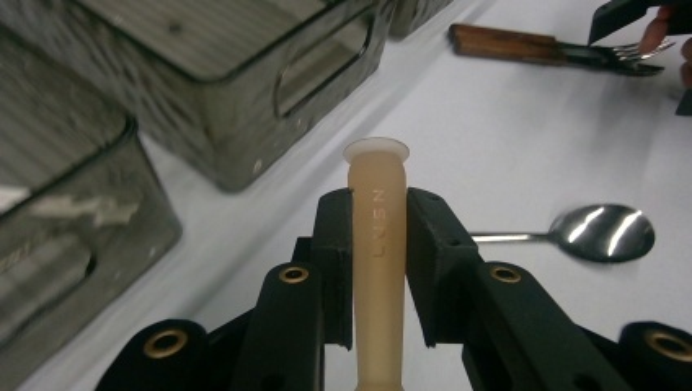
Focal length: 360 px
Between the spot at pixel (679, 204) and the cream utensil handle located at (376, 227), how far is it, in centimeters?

That's roughly 26.3 cm.

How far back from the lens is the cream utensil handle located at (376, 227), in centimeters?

Roughly 9.4 cm from the viewpoint.

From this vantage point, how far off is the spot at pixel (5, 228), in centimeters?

9.1 cm.

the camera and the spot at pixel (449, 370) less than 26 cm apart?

Yes

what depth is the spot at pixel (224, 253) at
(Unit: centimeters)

Looks like 17.3 cm.

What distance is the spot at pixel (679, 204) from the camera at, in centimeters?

Somewhere near 23.9 cm.

